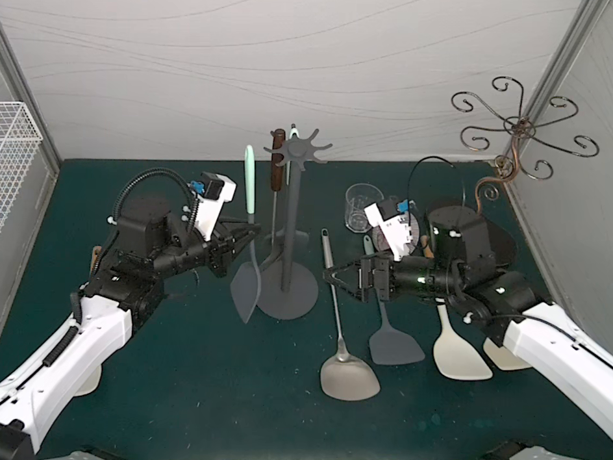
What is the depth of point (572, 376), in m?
0.485
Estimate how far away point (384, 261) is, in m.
0.661
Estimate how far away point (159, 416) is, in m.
0.835
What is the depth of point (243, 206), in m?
0.729
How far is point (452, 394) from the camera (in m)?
0.861
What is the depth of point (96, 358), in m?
0.529
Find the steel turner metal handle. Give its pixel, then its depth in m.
(341, 371), 0.885 m
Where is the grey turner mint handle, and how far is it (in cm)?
(389, 346), 89.9 cm
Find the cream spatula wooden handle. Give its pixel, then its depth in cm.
(456, 357), 88.3 cm
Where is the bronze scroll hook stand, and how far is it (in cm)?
(525, 129), 85.3 cm
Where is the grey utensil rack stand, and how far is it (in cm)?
(276, 282), 99.4 cm
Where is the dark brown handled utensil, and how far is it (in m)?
(277, 134), 0.708 m
